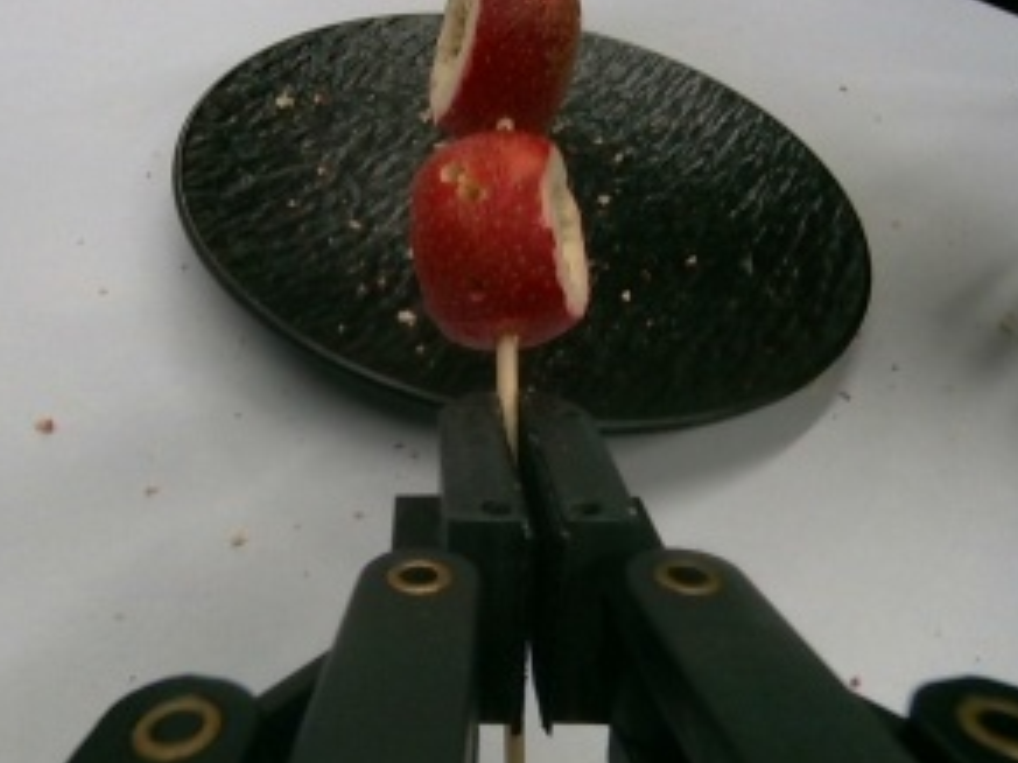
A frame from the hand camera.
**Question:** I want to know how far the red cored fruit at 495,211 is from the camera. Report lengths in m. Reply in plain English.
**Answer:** Along the camera's viewing axis, the red cored fruit at 495,211 is 0.08 m out.

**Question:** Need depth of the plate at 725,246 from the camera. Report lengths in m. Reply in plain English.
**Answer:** The plate at 725,246 sits 0.24 m from the camera.

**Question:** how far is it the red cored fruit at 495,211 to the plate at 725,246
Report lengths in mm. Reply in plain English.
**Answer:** Going straight from the red cored fruit at 495,211 to the plate at 725,246 covers 175 mm.

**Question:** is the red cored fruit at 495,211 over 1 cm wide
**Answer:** yes

